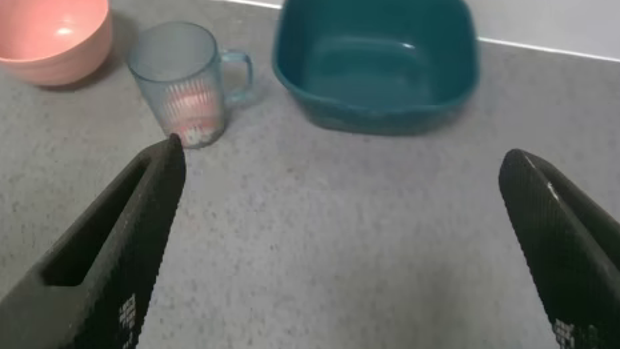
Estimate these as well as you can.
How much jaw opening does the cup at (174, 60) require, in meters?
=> approx. 0.107 m
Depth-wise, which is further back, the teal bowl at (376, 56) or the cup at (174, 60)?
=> the teal bowl
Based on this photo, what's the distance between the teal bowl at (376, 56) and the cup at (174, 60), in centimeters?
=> approx. 25.3 cm
